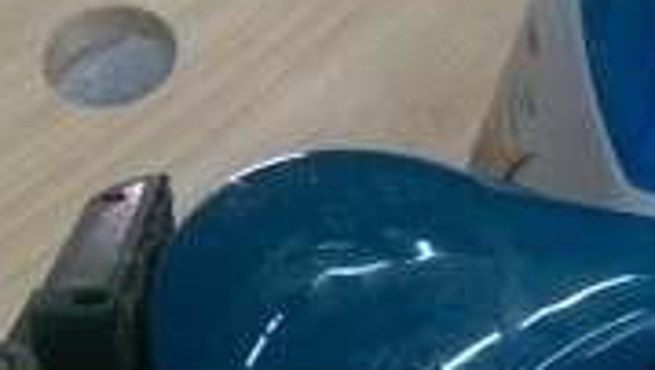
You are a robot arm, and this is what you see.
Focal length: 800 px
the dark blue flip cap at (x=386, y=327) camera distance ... 0.074m
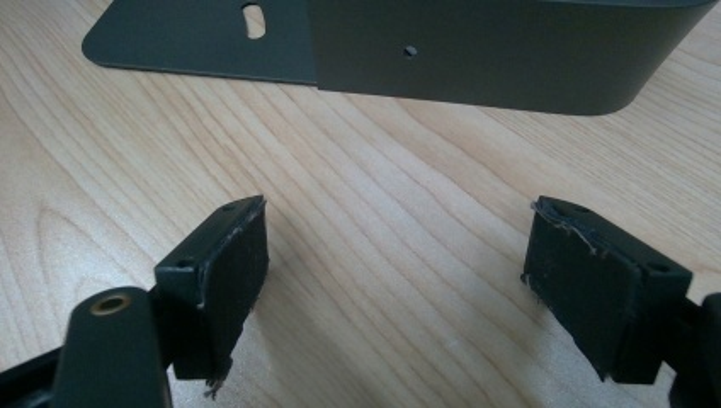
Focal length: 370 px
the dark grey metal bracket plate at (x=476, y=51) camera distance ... 0.115m
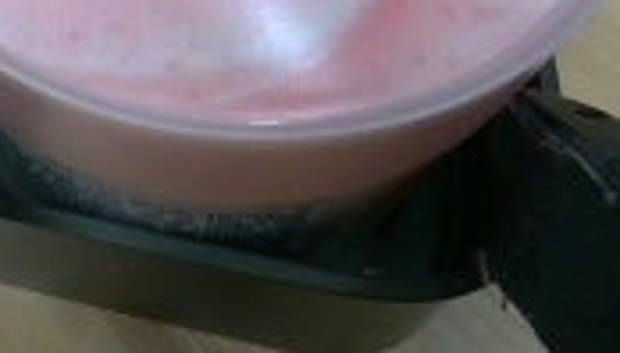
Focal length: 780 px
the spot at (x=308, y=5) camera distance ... 0.082m
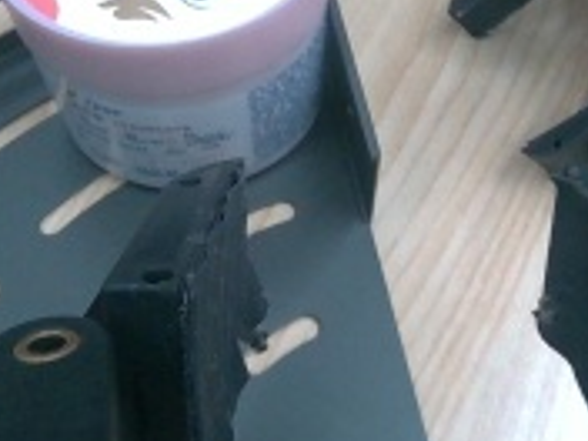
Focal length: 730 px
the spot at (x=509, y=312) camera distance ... 0.221m
